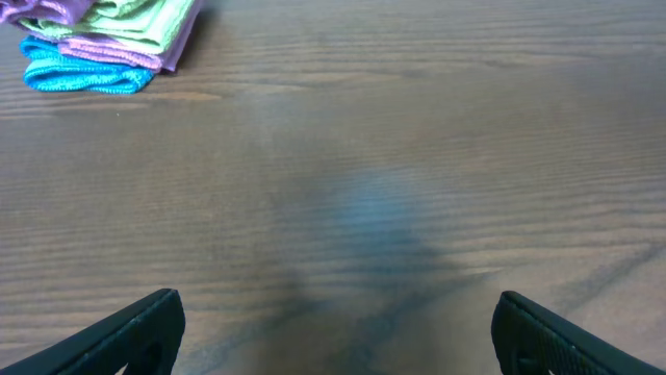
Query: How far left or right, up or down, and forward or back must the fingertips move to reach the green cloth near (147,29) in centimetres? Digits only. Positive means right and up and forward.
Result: (-14.6, 6.9, 21.6)
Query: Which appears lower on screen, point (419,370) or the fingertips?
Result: point (419,370)
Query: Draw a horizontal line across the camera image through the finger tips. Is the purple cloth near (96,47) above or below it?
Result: above
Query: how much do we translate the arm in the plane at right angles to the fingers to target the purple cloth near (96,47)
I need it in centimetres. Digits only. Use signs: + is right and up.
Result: (-18.4, 5.6)
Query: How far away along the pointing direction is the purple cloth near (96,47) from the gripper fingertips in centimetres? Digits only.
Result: 20.8
